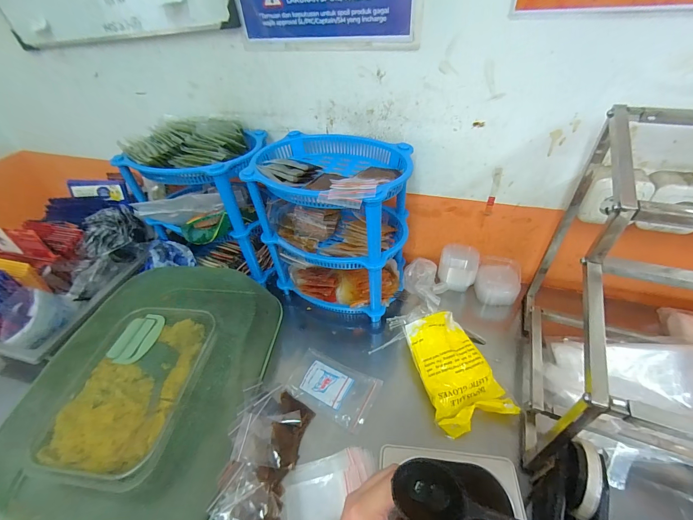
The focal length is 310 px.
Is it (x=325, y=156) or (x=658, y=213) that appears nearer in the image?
(x=658, y=213)

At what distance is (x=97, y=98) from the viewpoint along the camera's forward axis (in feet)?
2.628

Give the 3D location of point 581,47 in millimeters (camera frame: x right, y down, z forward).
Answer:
(318, -288, 426)

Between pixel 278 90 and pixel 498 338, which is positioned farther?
pixel 498 338

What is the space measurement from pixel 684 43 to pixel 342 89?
1.536ft

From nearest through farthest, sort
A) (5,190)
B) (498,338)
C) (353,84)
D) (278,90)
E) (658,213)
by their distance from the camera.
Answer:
(658,213) → (353,84) → (278,90) → (498,338) → (5,190)

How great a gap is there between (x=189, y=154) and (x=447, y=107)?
0.481 m

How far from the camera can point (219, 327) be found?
61.9 centimetres

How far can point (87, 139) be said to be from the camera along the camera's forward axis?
1.106 m

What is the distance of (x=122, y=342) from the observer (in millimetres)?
482

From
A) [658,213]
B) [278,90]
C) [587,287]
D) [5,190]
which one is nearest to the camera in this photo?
[658,213]

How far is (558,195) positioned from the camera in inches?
22.21

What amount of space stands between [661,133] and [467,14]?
33.7cm

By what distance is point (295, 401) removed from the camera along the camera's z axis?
54.8 centimetres

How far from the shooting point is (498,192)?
1.976ft

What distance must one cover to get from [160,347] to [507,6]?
2.453 feet

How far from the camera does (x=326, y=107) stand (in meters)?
0.600

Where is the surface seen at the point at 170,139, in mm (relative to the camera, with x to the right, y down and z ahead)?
(-347, -237, 619)

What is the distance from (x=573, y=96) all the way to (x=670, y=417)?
0.424 m

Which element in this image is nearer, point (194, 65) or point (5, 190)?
point (194, 65)

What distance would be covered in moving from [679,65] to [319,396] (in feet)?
2.308

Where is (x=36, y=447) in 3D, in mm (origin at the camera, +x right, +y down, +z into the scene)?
(-480, 290, 486)

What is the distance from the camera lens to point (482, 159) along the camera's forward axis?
0.574m
